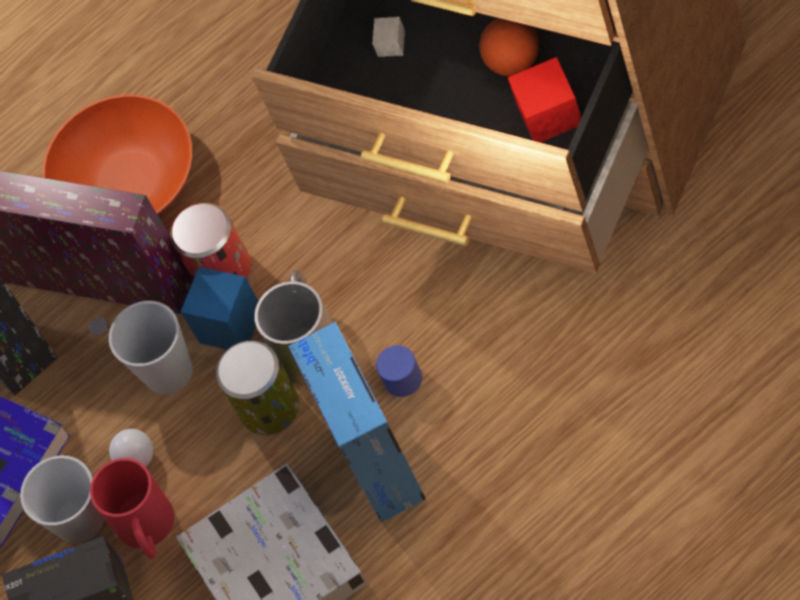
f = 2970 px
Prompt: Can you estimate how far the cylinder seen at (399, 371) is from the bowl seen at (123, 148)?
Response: approx. 1.7 ft

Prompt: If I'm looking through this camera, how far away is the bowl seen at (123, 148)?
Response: approx. 12.2 ft

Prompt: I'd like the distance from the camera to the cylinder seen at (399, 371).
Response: approx. 11.3 ft

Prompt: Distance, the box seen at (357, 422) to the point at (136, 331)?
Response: approx. 1.3 ft

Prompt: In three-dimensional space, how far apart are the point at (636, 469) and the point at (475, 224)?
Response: approx. 1.1 ft

